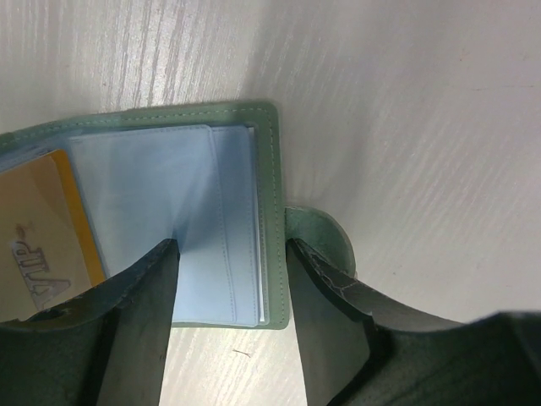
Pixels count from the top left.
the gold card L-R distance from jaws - Left by 0.07 meters
